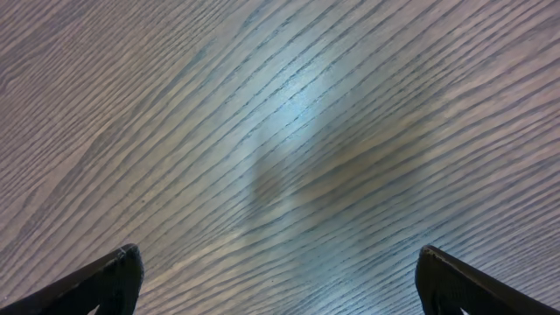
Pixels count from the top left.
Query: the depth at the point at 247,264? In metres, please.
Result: 0.216 metres.
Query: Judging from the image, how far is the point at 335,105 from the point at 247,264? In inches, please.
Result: The distance is about 5.3 inches.
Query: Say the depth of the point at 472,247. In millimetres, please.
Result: That's 188 millimetres.
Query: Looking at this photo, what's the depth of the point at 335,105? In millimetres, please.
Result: The camera is 192 millimetres from the point at 335,105.
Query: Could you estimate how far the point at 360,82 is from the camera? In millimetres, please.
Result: That's 187 millimetres.
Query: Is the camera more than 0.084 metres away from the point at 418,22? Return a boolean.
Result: true
